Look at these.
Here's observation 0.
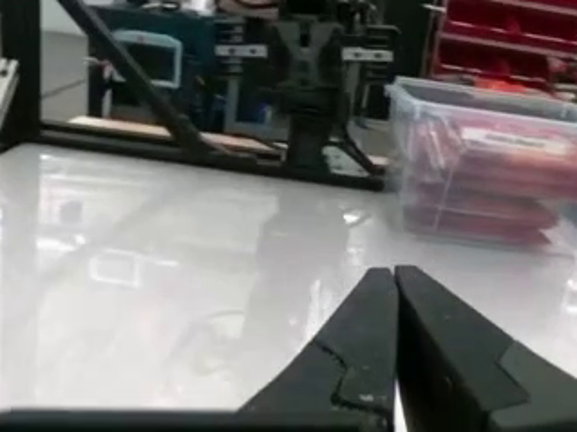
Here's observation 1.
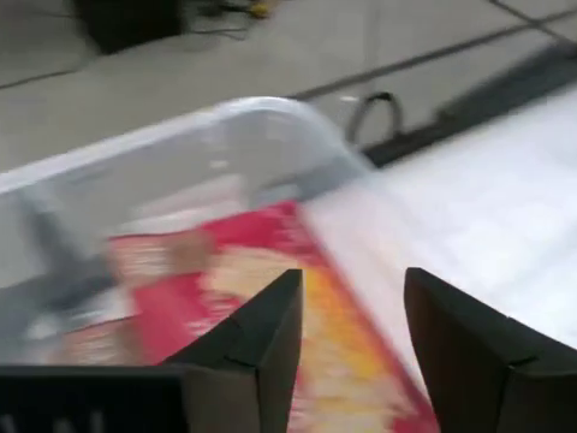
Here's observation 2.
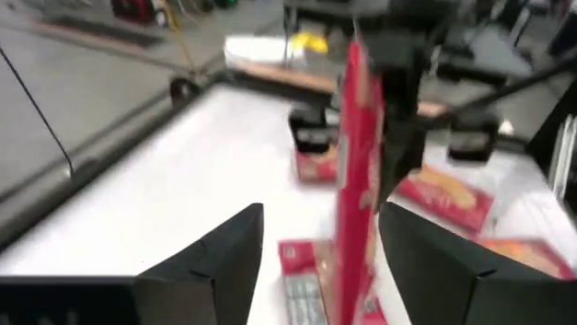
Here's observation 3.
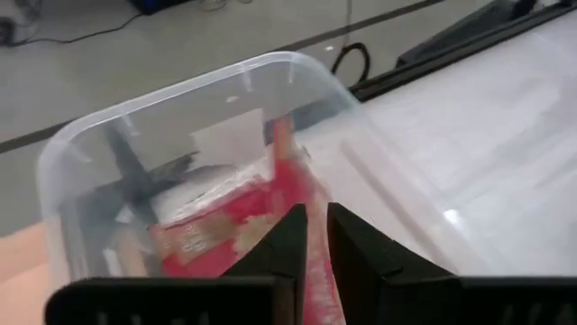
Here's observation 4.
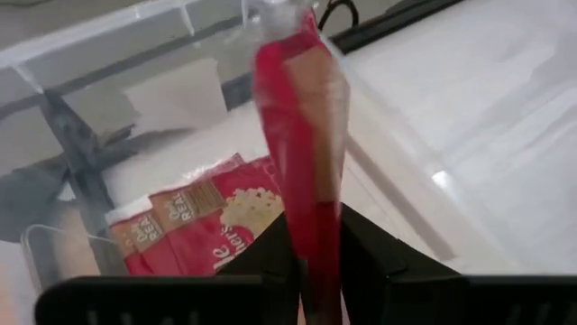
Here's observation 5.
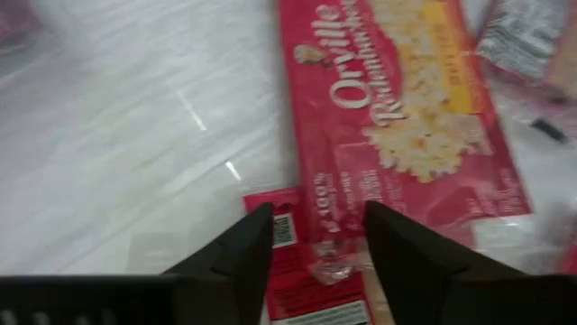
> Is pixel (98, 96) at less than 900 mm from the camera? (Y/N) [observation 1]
N
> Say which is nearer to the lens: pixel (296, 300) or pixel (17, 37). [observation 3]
Pixel (296, 300)
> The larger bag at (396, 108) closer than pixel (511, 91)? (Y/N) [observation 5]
Y
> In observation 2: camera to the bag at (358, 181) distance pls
About 171 mm
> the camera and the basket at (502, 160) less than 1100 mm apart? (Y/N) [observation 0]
Y
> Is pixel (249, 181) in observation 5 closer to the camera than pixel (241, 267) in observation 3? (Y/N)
N
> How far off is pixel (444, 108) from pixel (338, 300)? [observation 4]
About 313 mm
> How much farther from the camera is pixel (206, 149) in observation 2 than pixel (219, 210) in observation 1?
287 mm
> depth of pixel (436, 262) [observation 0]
About 559 mm
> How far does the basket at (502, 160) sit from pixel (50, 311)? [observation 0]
About 422 mm
